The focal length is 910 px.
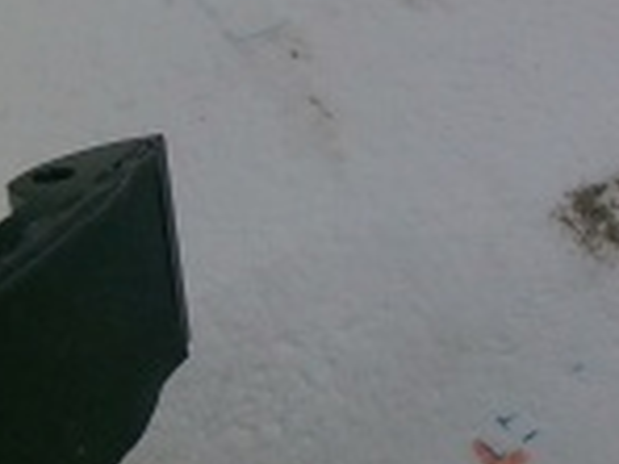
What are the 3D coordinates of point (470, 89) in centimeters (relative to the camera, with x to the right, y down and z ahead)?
(3.5, -3.1, 19.3)

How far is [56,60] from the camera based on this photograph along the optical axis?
0.659 ft

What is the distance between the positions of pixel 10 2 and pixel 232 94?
0.054 m

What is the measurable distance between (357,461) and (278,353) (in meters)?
0.023

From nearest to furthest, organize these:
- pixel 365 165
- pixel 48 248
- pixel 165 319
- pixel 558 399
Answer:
pixel 48 248 → pixel 165 319 → pixel 558 399 → pixel 365 165

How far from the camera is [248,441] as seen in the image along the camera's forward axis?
0.157 metres

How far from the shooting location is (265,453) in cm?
15.5

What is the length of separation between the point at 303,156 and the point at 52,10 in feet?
0.219

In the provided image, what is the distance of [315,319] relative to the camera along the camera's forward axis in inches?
6.57

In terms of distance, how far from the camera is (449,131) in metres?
0.188

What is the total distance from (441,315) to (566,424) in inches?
1.15

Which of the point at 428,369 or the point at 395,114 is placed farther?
the point at 395,114

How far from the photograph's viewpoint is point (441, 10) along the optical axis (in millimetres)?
206

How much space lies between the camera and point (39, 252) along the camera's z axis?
0.075 m

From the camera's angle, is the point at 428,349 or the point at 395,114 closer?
the point at 428,349

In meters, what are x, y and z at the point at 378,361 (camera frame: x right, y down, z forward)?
(0.013, 0.022, 0.162)

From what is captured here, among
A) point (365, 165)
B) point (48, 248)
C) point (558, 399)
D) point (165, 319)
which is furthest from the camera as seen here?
point (365, 165)

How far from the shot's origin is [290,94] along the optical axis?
0.636ft

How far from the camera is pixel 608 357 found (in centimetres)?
16.0

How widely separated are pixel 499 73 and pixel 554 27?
2.0cm

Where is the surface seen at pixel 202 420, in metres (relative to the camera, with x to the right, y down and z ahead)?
(-0.016, 0.030, 0.159)

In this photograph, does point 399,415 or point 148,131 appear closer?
point 399,415

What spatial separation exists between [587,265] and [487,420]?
0.120ft
